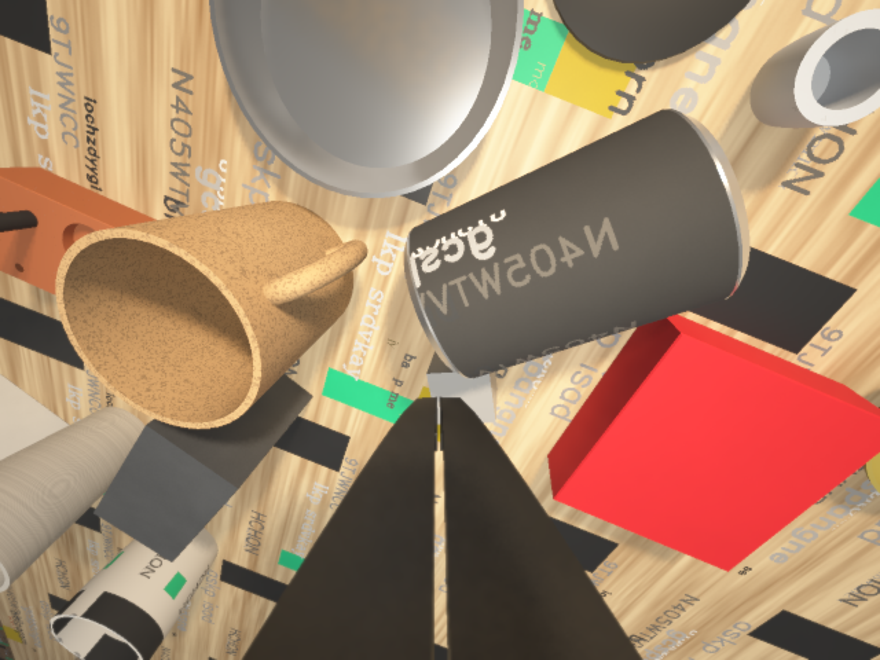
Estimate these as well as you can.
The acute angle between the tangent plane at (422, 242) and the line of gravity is 31 deg.
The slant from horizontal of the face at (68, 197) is 89 deg.
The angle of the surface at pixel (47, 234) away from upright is 90 deg.
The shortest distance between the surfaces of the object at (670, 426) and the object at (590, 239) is 0.014 m.
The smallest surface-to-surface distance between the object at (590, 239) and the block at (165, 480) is 0.123 m.
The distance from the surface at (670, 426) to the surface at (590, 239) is 0.117 m.
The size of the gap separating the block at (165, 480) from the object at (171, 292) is 0.026 m.
